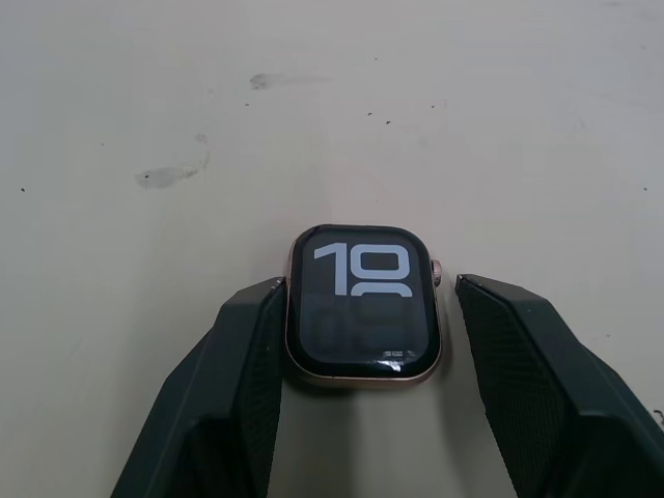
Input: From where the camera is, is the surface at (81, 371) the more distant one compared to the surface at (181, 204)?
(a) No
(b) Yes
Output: a
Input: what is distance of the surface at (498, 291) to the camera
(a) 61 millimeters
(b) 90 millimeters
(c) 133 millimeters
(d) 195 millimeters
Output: b
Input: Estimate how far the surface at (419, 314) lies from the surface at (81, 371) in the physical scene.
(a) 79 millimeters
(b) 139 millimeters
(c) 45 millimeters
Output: a
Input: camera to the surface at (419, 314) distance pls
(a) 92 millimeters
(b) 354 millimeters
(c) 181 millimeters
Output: a
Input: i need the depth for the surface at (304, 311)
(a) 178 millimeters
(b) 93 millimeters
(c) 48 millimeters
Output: b
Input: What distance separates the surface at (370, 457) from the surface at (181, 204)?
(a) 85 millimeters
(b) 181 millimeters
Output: a
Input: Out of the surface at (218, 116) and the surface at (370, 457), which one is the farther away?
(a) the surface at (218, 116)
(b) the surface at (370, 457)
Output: a
